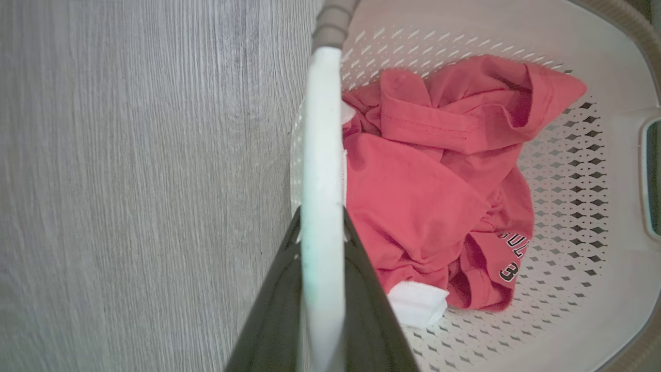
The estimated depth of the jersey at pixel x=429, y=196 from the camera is 0.186 metres.
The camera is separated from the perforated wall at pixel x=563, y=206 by 0.239 metres.
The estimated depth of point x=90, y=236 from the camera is 0.209 metres.
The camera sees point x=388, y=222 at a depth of 0.175 metres.
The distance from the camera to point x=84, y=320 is 0.208 metres.
